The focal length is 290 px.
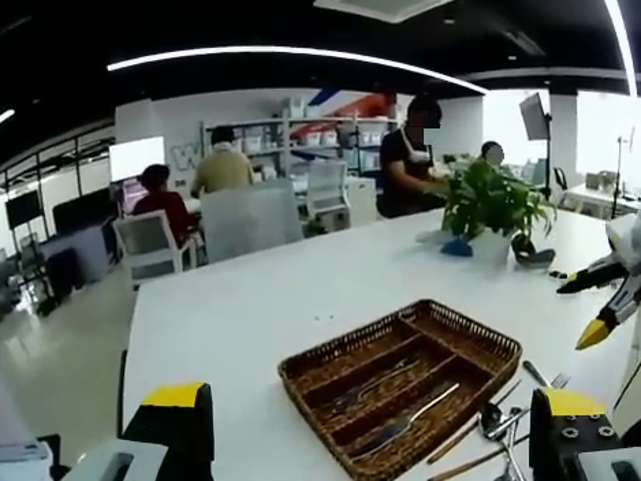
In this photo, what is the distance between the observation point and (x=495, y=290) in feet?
2.131

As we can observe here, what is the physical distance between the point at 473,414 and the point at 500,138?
558.6cm

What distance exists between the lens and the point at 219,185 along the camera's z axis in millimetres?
2167

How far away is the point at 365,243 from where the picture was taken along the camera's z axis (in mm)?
1099

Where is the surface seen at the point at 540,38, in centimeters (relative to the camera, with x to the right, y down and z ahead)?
(277.2, -283.8, 231.3)

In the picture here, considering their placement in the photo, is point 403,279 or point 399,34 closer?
point 403,279

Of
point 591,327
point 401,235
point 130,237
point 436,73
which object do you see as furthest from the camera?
point 436,73

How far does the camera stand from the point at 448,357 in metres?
0.425

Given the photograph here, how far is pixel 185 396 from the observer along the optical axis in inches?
3.45

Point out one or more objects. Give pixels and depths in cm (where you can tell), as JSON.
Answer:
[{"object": "brown wicker cutlery basket", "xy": [327, 427]}, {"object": "white table", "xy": [264, 306], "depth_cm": 72.2}, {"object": "potted green plant", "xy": [496, 204], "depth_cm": 70.6}]

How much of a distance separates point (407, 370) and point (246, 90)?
560.2 centimetres

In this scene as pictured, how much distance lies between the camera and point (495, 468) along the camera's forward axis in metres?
0.228

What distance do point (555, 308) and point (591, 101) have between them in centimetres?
480.2

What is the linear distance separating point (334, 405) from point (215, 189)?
2.089 metres

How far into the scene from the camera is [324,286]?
0.797m

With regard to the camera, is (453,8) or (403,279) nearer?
(403,279)

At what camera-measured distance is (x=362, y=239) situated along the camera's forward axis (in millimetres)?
1144

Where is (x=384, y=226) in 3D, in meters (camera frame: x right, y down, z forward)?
(0.293, -0.066, 1.298)
